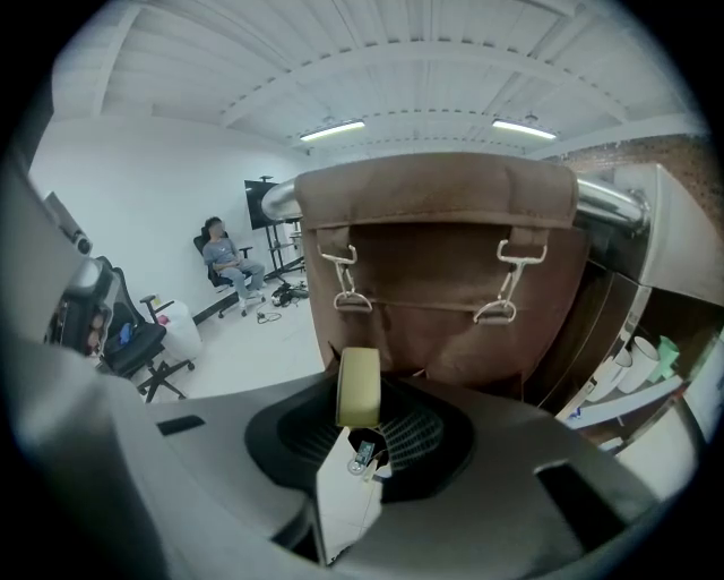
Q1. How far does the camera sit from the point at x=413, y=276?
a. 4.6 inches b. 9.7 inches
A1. a

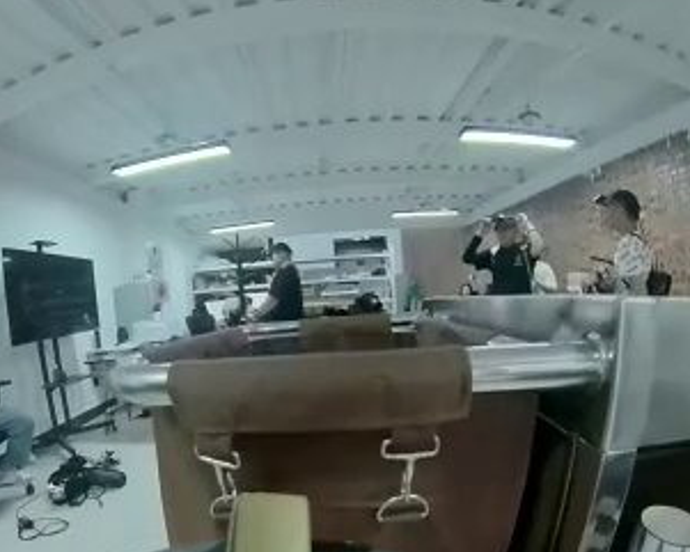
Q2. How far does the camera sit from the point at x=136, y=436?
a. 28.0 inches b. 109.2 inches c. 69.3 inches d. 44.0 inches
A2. b

